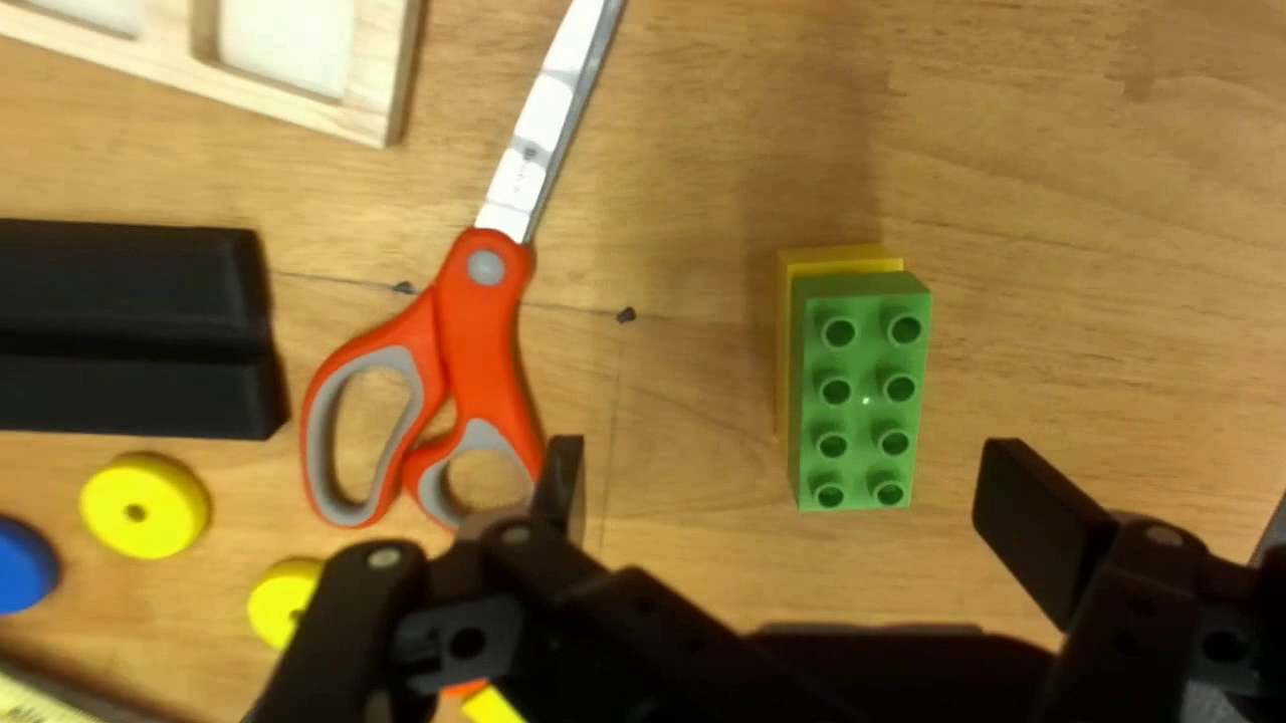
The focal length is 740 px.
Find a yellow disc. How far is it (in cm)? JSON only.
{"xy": [145, 503], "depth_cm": 24.7}
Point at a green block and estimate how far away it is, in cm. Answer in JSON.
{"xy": [859, 312], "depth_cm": 18.7}
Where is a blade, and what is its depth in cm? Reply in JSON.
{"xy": [524, 179], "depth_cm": 20.6}
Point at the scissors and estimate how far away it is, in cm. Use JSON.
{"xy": [444, 344], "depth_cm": 22.3}
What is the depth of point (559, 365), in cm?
23.8
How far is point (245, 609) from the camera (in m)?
0.276
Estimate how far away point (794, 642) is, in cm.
9.4
